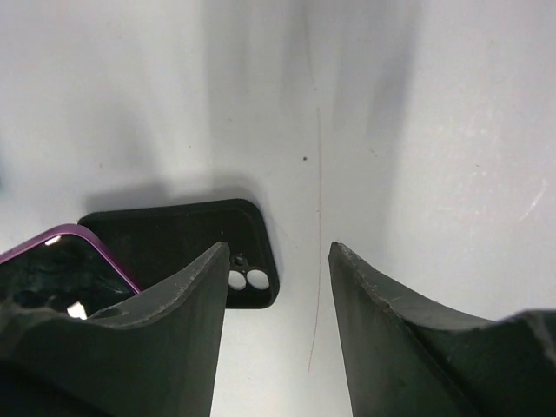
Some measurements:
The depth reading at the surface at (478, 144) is 16 cm.
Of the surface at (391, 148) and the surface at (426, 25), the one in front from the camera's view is the surface at (426, 25).
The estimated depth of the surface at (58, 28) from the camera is 20 cm.
